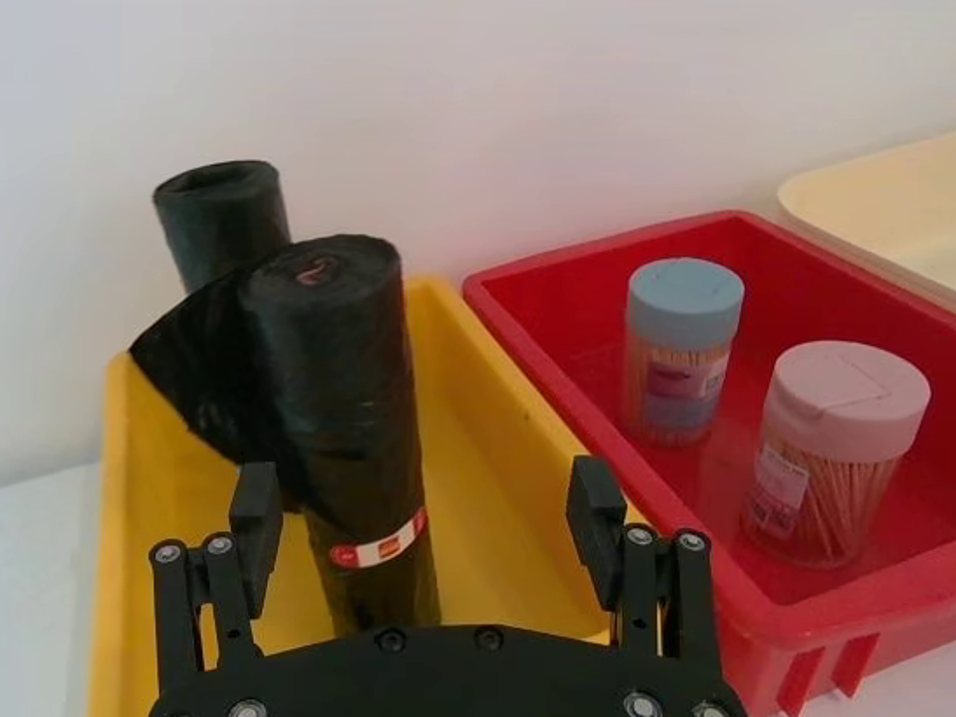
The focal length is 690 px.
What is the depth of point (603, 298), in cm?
40.2
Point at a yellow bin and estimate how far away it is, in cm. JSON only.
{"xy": [135, 567], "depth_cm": 25.1}
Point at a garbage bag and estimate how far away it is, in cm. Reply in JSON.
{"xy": [345, 392], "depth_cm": 18.4}
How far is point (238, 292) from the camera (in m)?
0.20
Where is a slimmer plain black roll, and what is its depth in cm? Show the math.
Location: (221, 219)
Opposite edges: (167, 240), (281, 196)
Size in the image = sqrt((281 - 167)**2 + (240 - 196)**2) = 122 px
Actual size ~ 4.6 cm
Distance = focal length * actual size / size in the image = 690 * 4.6 / 122 = 26.0 cm
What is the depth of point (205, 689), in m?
0.11
